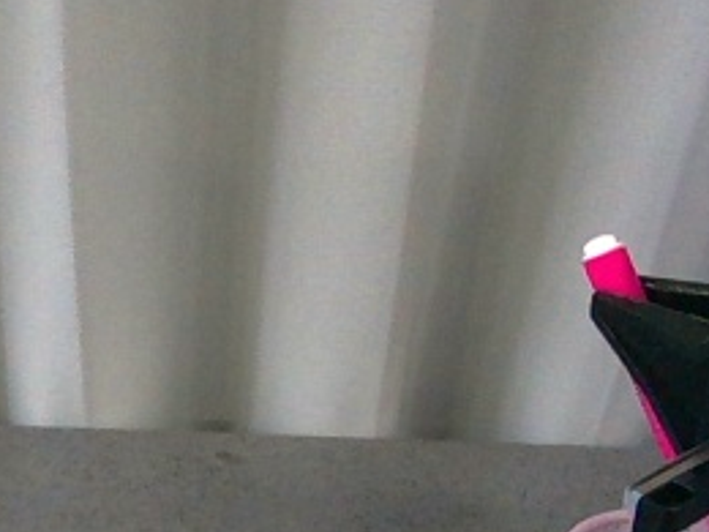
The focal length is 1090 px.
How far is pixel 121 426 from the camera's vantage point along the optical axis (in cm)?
64.4

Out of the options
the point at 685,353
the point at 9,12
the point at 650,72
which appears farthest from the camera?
the point at 650,72

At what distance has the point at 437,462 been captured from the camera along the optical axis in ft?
2.139

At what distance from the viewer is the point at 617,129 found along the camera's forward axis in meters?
0.597

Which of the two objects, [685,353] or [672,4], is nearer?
[685,353]

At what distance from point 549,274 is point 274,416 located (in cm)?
18.1

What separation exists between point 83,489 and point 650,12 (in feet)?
1.241

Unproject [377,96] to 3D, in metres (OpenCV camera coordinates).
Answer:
(0.010, -0.083, 0.568)

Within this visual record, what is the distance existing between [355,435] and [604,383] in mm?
148

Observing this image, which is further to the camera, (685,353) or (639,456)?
(639,456)

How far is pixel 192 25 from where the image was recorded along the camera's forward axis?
55.8 centimetres

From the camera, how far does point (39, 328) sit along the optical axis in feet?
2.004

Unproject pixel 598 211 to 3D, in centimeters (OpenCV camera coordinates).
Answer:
(12.8, -2.7, 61.5)

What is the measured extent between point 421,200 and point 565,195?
0.266ft

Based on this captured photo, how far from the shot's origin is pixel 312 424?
0.661 metres

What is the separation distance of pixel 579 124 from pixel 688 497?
0.327m

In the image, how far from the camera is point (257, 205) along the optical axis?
0.614 meters

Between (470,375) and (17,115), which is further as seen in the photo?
(470,375)

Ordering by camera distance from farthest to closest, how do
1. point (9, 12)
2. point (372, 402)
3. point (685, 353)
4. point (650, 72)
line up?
point (372, 402), point (650, 72), point (9, 12), point (685, 353)

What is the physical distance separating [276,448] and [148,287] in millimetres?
125

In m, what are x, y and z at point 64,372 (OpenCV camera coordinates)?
(-0.168, 0.061, 0.617)

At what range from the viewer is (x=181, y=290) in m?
0.622

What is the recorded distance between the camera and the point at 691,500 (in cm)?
31.0
